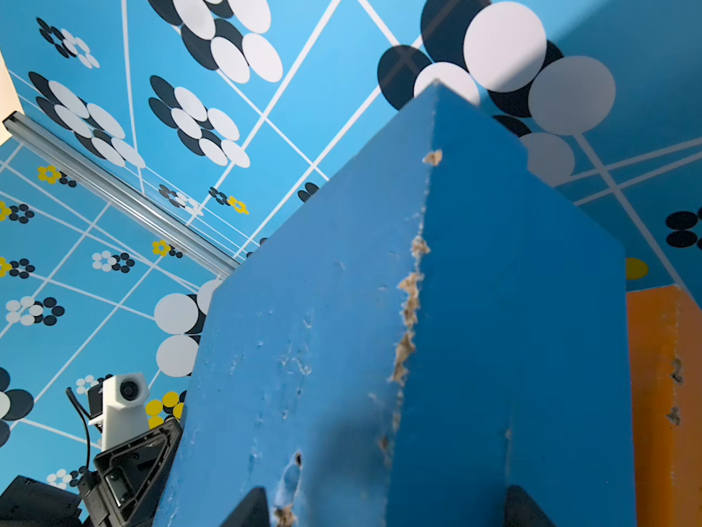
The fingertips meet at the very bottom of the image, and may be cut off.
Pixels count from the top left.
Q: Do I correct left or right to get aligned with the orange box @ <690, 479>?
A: Right.
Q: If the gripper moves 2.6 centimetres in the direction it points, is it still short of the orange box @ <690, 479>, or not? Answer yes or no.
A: Yes.
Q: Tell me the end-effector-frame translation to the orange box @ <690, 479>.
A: Right by 14.0 centimetres / down by 5.3 centimetres / forward by 5.1 centimetres.
